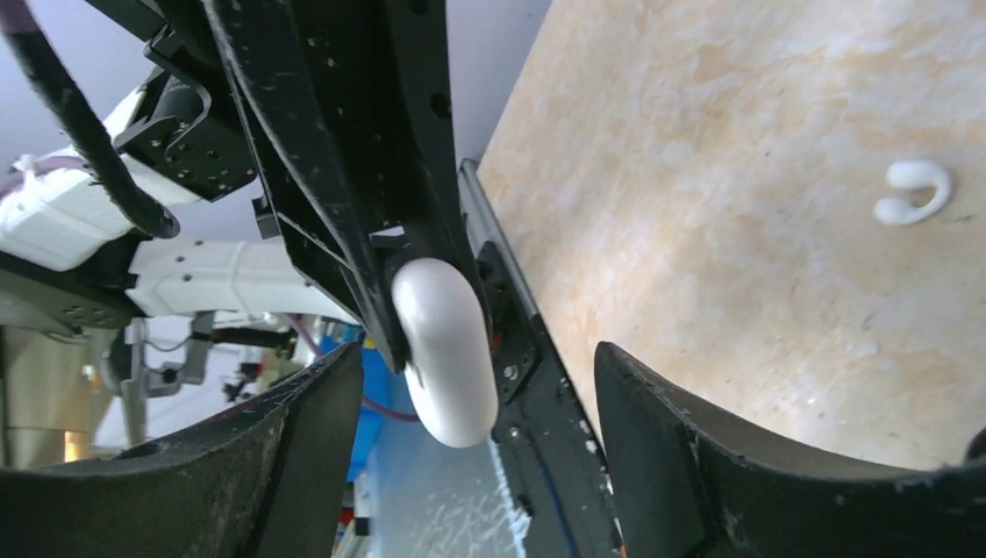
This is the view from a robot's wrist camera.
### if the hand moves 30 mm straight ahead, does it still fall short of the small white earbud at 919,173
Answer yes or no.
yes

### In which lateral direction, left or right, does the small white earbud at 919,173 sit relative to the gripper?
Right for the small white earbud at 919,173.

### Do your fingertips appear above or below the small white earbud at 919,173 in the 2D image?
The fingertips appear below the small white earbud at 919,173 in the 2D image.

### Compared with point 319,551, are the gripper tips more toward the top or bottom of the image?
The gripper tips are nearer the top of the image than point 319,551.

